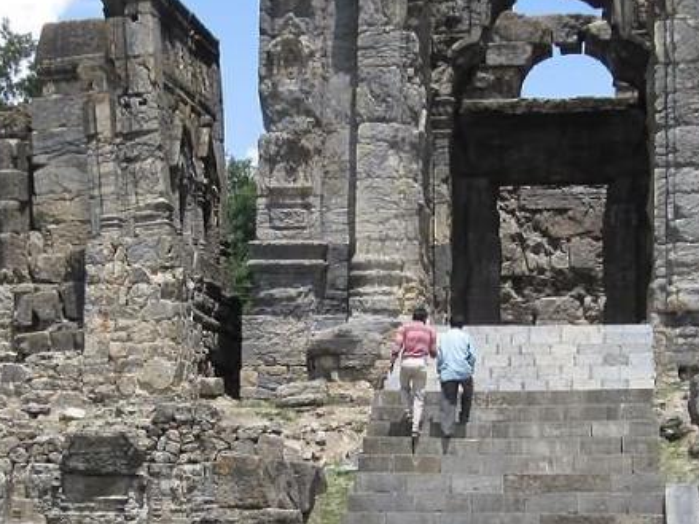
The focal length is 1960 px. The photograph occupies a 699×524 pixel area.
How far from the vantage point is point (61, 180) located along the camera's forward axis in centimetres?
2518

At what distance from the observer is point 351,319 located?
22624 mm

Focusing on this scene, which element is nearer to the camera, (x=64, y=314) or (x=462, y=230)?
(x=64, y=314)

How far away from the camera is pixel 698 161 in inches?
882

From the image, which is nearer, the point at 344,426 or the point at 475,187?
the point at 344,426

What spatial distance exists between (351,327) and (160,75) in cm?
463

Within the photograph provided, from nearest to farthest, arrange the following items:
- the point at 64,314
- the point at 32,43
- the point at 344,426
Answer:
the point at 344,426 < the point at 64,314 < the point at 32,43

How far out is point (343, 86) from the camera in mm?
23527

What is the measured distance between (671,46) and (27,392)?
29.2 feet

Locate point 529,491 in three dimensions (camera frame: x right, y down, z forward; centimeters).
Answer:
(150, 191, 1639)

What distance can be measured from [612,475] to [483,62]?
1826 cm

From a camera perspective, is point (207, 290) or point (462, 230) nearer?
point (207, 290)

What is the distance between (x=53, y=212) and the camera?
82.6 ft

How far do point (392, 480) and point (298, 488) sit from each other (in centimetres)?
116

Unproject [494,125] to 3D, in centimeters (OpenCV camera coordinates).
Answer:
(252, -238, 3396)

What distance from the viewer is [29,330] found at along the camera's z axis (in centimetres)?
2511

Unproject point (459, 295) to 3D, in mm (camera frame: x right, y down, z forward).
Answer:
(1889, 574, 33675)

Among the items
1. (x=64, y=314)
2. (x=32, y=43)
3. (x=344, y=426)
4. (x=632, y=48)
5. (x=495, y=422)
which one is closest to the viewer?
(x=495, y=422)

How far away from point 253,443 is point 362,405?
177 cm

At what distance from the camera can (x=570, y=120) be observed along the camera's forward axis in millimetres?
33676

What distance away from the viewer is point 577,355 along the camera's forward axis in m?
20.1

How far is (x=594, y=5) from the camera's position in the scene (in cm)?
3029

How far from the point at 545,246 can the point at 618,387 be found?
1926cm
